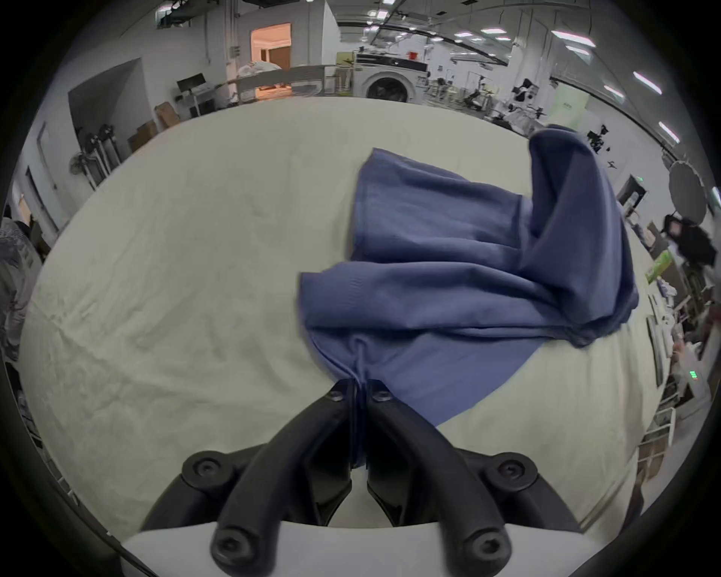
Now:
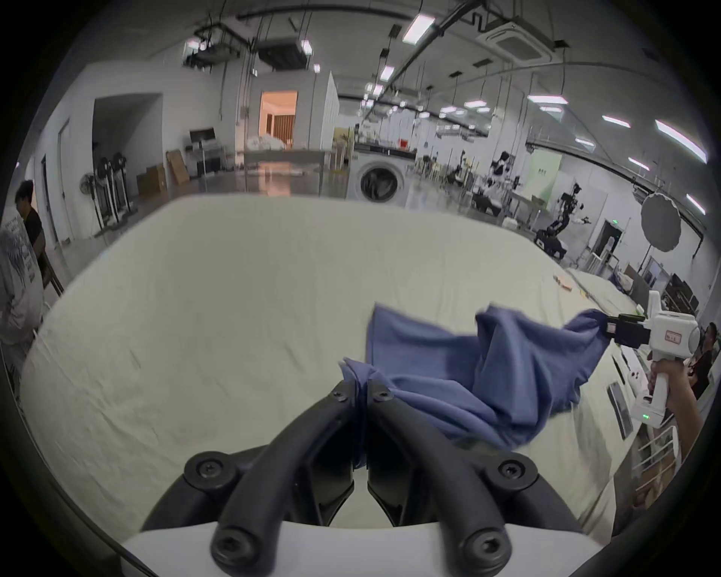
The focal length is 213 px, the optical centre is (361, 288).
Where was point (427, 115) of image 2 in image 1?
[440, 39]
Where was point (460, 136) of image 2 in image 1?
[478, 63]
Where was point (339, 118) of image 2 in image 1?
[341, 45]
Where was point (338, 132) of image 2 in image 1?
[341, 57]
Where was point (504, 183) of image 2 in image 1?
[526, 110]
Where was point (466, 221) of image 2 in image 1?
[485, 123]
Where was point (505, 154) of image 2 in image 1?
[527, 82]
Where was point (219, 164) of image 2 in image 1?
[214, 105]
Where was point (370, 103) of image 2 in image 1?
[374, 28]
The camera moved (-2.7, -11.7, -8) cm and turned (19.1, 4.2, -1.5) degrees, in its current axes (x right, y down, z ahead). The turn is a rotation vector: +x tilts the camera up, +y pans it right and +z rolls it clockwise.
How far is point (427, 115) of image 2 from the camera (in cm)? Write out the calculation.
In image 1: (440, 39)
Lens distortion: too large to triangulate
Depth ≈ 564.0 cm
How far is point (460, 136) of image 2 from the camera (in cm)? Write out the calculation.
In image 1: (478, 63)
Lens distortion: too large to triangulate
Depth ≈ 597.6 cm
